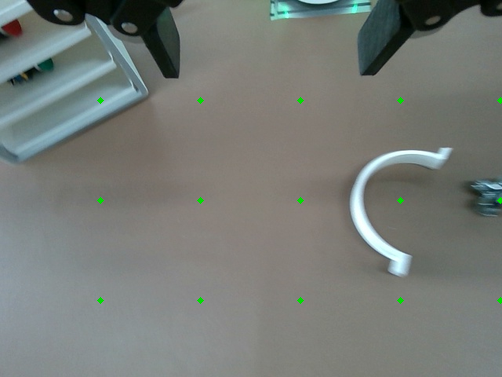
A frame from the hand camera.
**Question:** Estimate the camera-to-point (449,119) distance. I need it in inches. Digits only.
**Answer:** 18.3

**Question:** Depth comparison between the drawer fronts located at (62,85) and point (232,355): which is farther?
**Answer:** drawer fronts located at (62,85)

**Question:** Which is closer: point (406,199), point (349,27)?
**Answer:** point (406,199)

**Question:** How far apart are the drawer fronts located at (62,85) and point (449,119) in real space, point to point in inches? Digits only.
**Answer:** 24.0

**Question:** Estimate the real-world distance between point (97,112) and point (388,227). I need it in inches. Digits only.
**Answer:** 20.5

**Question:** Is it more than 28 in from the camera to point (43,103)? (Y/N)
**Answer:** N

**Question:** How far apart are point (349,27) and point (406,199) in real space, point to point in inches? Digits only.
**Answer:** 13.9

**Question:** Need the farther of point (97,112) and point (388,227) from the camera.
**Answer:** point (97,112)

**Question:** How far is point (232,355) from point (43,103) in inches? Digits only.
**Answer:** 18.6

